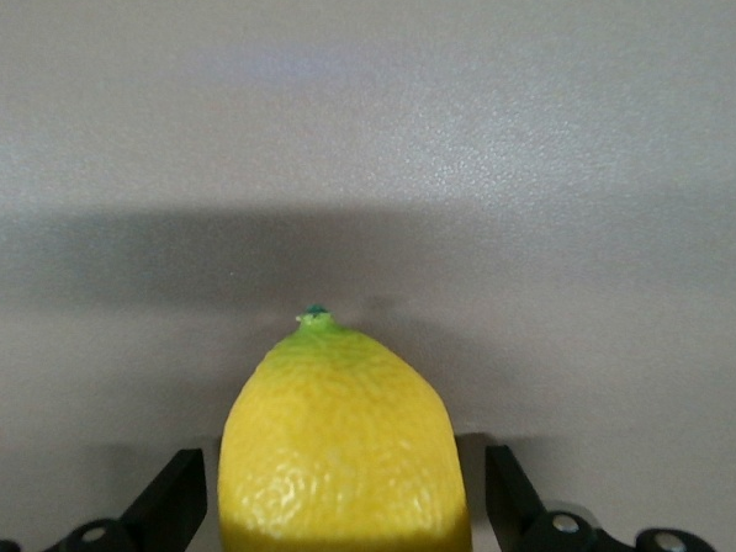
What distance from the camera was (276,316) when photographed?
144 millimetres

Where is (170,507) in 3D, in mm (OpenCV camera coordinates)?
(-52, 61, 125)

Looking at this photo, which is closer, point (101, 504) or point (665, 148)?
point (665, 148)

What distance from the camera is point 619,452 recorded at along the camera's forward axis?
0.15m

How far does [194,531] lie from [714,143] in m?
0.19

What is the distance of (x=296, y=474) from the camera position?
9.4 cm

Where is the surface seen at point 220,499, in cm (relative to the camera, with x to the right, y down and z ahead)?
(-3.3, 5.0, 10.6)

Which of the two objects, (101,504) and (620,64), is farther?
(101,504)

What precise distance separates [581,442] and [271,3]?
159mm

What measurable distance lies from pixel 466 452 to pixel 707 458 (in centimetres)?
7.7

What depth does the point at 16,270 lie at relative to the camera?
0.14 metres

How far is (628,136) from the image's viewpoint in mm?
134

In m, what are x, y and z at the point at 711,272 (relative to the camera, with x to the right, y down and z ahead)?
(0.103, -0.001, 0.139)

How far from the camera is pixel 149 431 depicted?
0.15m

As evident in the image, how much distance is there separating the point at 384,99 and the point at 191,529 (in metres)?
0.14

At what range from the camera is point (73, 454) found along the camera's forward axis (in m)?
0.15

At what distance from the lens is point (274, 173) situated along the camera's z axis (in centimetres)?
13.8

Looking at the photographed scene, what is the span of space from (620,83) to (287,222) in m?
0.10

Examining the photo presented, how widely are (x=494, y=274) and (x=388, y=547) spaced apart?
80 millimetres

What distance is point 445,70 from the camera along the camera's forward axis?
0.13 metres
